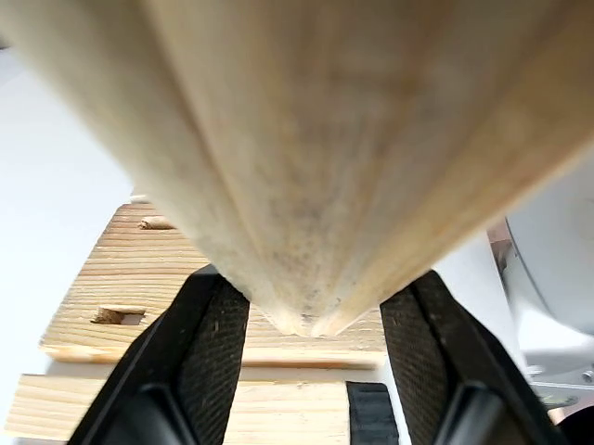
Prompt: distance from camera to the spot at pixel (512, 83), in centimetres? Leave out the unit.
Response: 3

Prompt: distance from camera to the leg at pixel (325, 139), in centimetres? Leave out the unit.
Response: 4

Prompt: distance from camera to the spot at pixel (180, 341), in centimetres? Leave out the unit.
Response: 6

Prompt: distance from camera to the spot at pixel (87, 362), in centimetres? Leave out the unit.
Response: 20

